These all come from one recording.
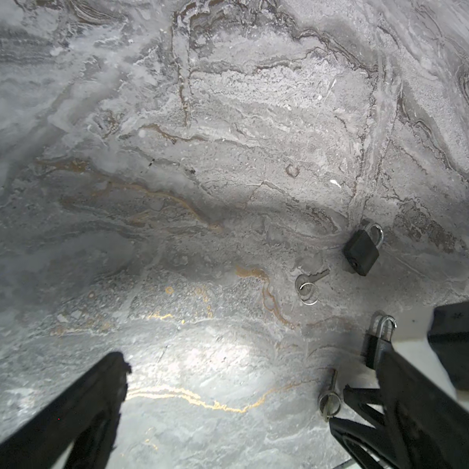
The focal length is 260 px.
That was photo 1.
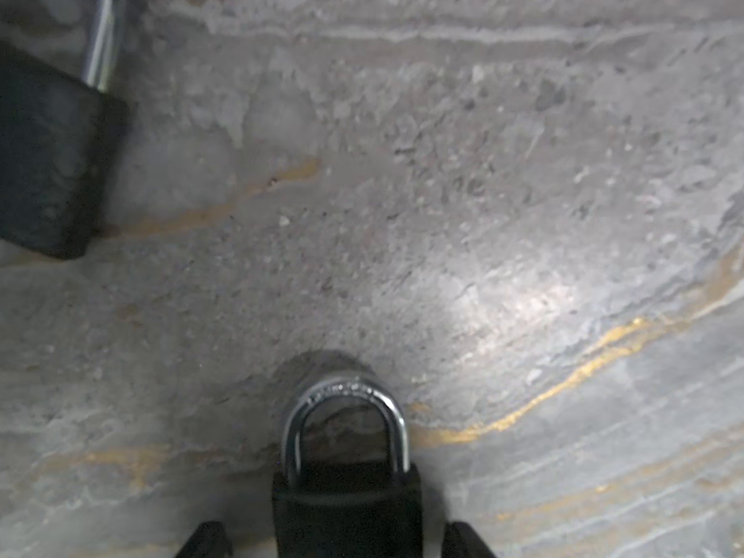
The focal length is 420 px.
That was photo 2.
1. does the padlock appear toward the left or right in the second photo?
left
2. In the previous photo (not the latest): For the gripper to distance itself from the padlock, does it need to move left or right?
left
